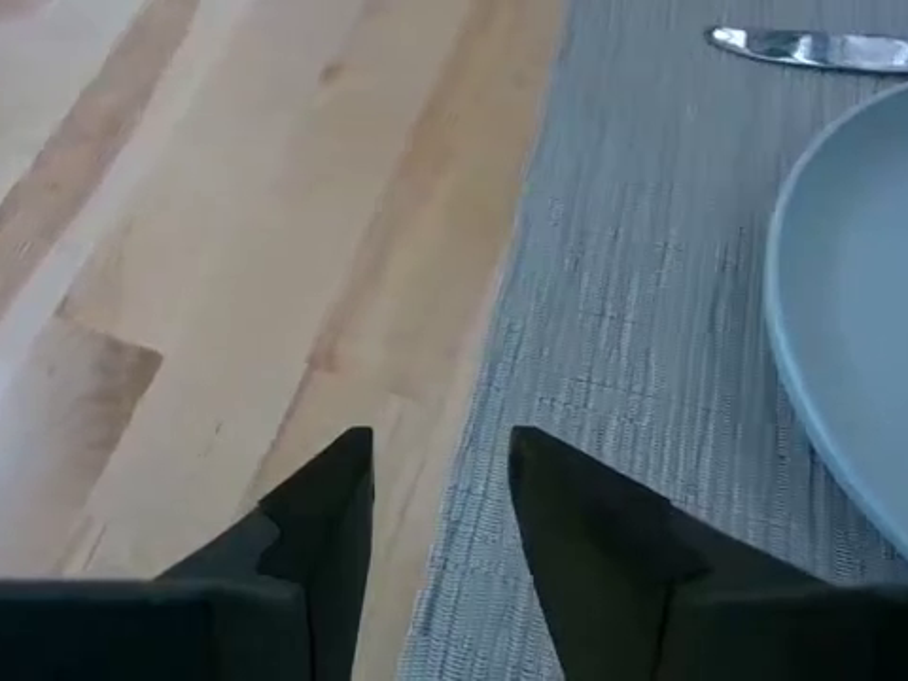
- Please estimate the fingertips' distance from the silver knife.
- Roughly 26.3cm.
